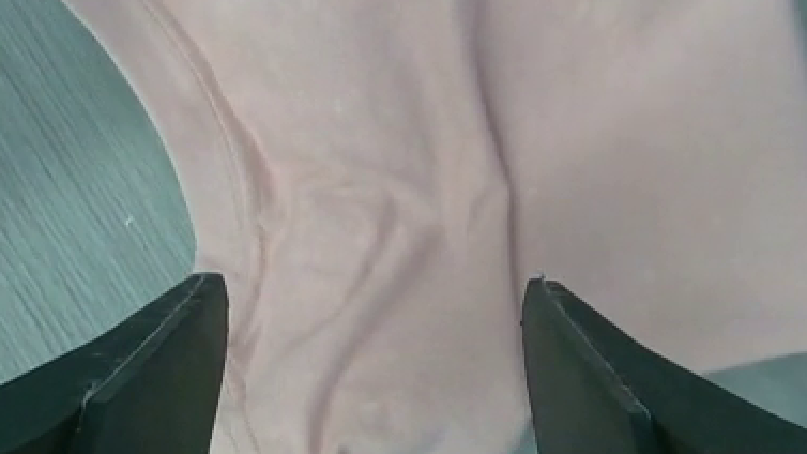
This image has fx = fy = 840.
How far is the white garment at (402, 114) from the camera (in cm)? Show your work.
Real size: about 22.3 cm
Endpoints: (178, 172), (793, 14)
Size in the image = sqrt((793 - 178)^2 + (172 - 14)^2) = 635 px
Distance = focal length * real size / size in the image = 840 * 22.3 / 635 = 29.5 cm
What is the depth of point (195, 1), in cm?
31.6
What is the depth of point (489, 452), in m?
0.282
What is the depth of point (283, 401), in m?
0.285
